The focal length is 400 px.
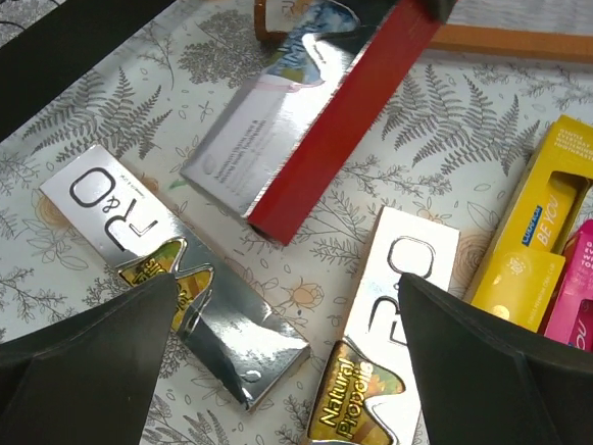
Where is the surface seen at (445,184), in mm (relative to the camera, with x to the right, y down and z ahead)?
(106, -27, 288)

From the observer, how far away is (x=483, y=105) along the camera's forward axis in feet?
1.044

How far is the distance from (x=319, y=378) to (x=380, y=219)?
0.325 ft

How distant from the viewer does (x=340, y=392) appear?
19.5 centimetres

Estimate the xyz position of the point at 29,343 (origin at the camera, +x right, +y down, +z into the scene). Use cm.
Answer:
(-5.6, 2.5, 8.1)

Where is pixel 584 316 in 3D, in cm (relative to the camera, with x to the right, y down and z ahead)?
(16.6, 5.5, 23.1)

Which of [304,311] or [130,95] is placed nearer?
[304,311]

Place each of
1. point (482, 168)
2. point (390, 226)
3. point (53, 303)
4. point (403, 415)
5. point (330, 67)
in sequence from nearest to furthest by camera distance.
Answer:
point (330, 67) < point (403, 415) < point (390, 226) < point (53, 303) < point (482, 168)

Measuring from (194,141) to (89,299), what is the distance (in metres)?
0.135

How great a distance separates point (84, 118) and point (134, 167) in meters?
0.066

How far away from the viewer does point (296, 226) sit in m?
0.186

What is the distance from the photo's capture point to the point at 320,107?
162 mm

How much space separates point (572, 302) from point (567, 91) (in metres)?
0.195

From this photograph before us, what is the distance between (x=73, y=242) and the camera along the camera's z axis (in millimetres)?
270

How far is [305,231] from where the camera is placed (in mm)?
273

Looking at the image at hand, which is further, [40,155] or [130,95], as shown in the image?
[130,95]

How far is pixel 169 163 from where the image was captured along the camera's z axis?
296mm

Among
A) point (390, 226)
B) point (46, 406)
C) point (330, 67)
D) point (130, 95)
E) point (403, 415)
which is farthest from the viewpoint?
point (130, 95)

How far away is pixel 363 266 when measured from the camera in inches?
8.79

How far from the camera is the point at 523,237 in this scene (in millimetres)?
235

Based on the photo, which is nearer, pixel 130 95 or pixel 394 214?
pixel 394 214

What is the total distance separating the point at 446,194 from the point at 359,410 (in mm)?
163

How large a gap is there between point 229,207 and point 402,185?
0.164m
